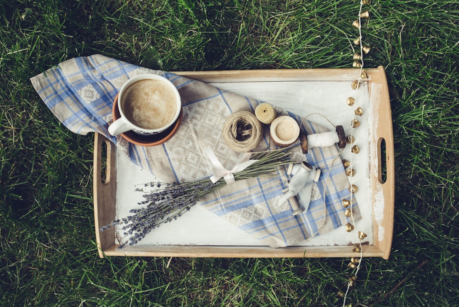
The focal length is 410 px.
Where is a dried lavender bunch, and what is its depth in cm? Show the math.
Position in the image: (187, 197)
Edges: (101, 230), (286, 153)
Size in pixels = √((286 - 101)² + (230 - 153)²) = 200 px
Real size ≈ 32.0 cm
Depth = focal length × real size / size in pixels = 410 × 32.0 / 200 = 65.6 cm
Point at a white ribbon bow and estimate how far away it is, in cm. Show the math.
Position in the image: (226, 171)
Edges: (214, 166), (258, 160)
Size in pixels = √((258 - 214)² + (166 - 160)²) = 44 px
Real size ≈ 7.0 cm
Depth = focal length × real size / size in pixels = 410 × 7.0 / 44 = 65.2 cm
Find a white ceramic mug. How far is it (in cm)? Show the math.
Position in the image: (147, 105)
Edges: (108, 130), (175, 87)
Size in pixels = √((175 - 108)² + (130 - 87)²) = 80 px
Real size ≈ 12.1 cm
Depth = focal length × real size / size in pixels = 410 × 12.1 / 80 = 62.0 cm
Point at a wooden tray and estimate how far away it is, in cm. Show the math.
Position in the image: (300, 103)
Edges: (96, 220), (392, 131)
Size in pixels = √((392 - 96)² + (220 - 131)²) = 309 px
Real size ≈ 51.0 cm
Depth = focal length × real size / size in pixels = 410 × 51.0 / 309 = 67.7 cm
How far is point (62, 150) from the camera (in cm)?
75.3
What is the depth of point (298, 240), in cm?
67.1
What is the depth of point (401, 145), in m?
0.745
